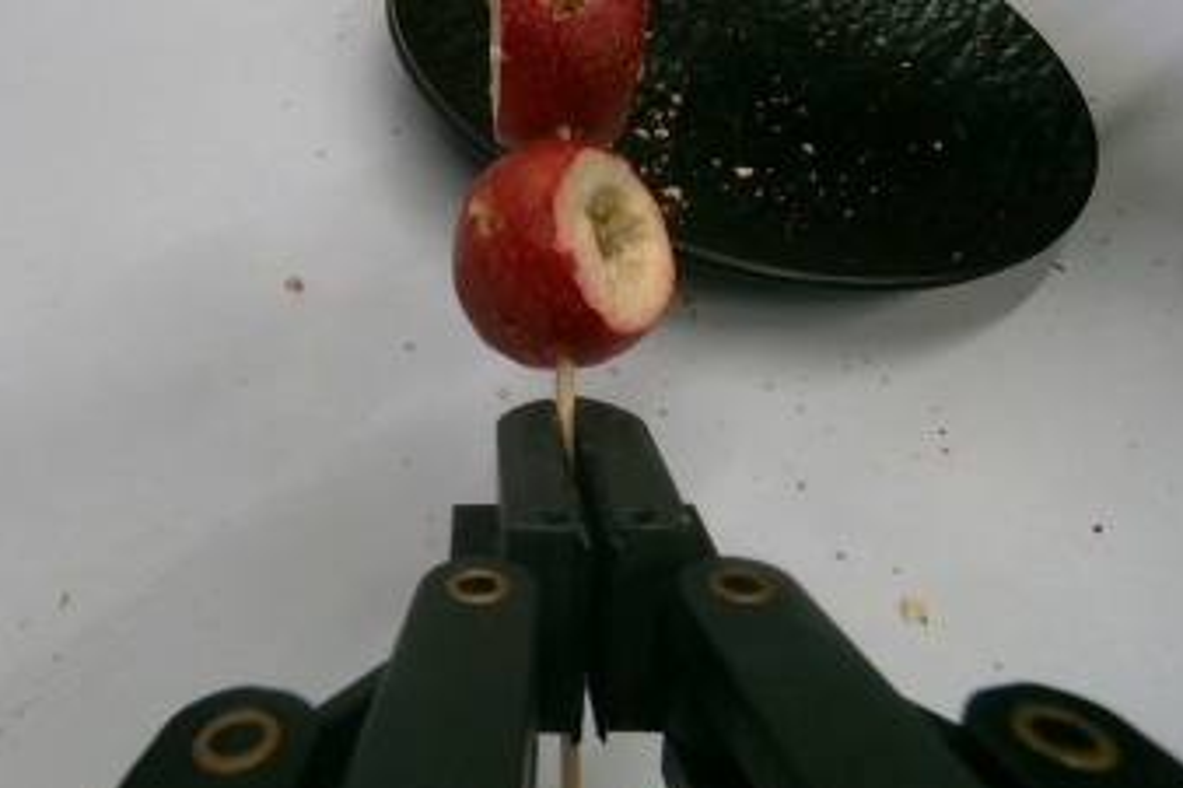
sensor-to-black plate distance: 22 cm.
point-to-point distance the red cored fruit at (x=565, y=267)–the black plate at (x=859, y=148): 18 cm.
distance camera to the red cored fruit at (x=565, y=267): 9 cm.
